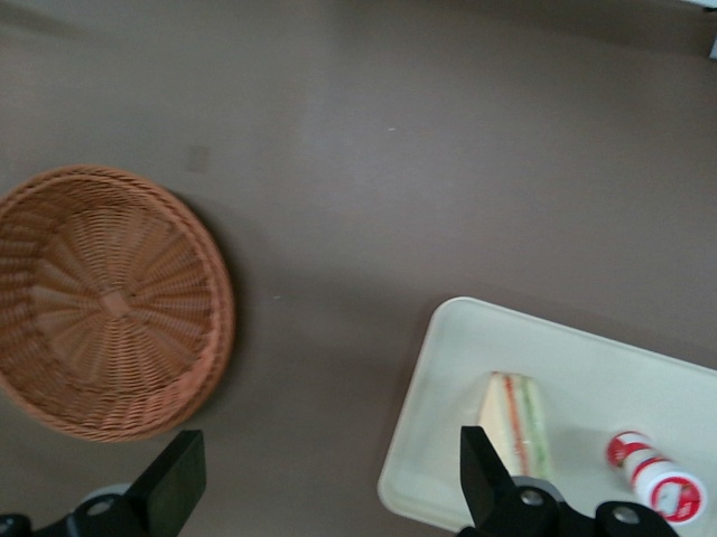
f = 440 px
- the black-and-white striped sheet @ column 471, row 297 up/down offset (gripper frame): not visible
- sandwich position in the image: column 518, row 422
- reddish-brown wicker basket pixel: column 106, row 302
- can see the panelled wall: N
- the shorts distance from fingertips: not in this picture
